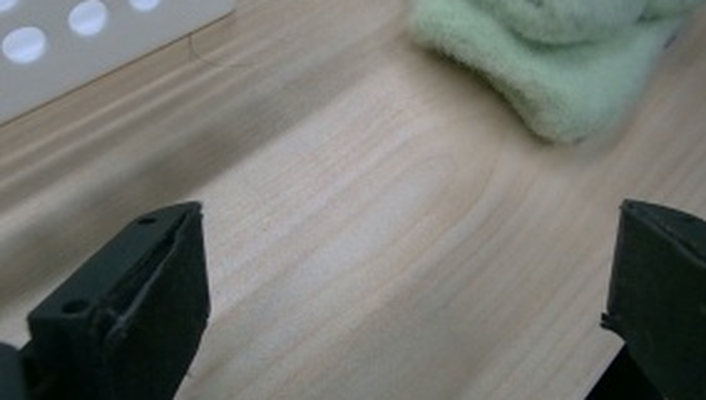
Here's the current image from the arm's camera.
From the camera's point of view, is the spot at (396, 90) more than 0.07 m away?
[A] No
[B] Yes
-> B
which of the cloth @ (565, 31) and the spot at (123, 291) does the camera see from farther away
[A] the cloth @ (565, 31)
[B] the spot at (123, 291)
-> A
